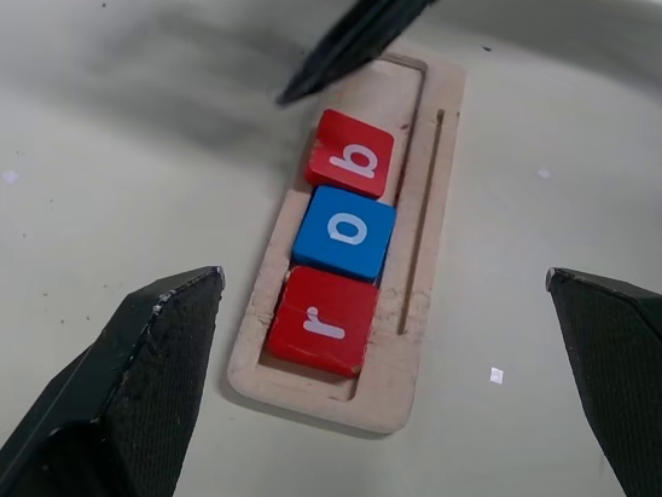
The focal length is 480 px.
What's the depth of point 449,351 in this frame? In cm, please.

16.3 cm or so.

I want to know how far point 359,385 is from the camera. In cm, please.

Depth: 15.1 cm.

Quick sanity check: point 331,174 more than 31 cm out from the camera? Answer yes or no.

no

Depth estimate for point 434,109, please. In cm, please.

20.8 cm from the camera.

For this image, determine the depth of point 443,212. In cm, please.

18.5 cm or so.

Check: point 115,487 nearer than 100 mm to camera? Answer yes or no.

yes

